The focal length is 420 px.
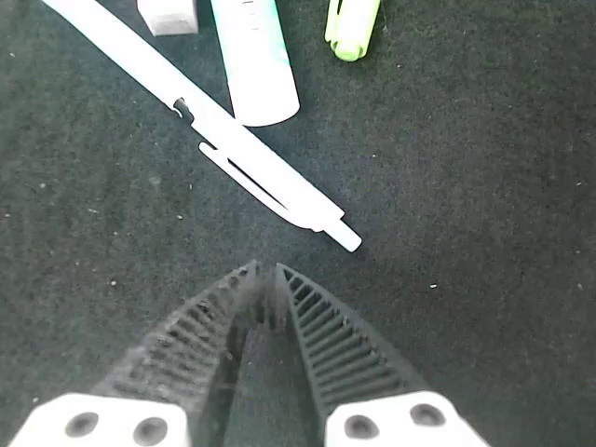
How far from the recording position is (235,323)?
0.341 feet

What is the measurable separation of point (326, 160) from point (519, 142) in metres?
0.065

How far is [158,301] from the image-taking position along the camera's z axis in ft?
0.455

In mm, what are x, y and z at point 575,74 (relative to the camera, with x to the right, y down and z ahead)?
(96, -49, 144)

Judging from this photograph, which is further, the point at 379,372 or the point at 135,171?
the point at 135,171

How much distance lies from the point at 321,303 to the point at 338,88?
75 mm

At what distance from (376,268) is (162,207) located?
7.4 centimetres

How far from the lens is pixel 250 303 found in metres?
0.115

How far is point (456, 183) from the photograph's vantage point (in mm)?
141

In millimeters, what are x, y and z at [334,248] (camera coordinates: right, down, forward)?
(14, 10, 140)

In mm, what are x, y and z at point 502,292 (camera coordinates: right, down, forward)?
(69, 25, 139)

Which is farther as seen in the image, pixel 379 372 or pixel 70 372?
pixel 70 372

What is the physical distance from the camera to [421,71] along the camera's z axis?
5.67 inches

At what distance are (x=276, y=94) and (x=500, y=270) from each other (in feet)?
0.303

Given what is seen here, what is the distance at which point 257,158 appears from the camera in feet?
0.445

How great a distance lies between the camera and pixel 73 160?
0.466ft

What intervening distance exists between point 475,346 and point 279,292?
0.226 feet

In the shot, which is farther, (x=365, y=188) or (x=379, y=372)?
(x=365, y=188)

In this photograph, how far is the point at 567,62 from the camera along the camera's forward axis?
0.144m

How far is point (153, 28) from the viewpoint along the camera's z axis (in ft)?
0.459
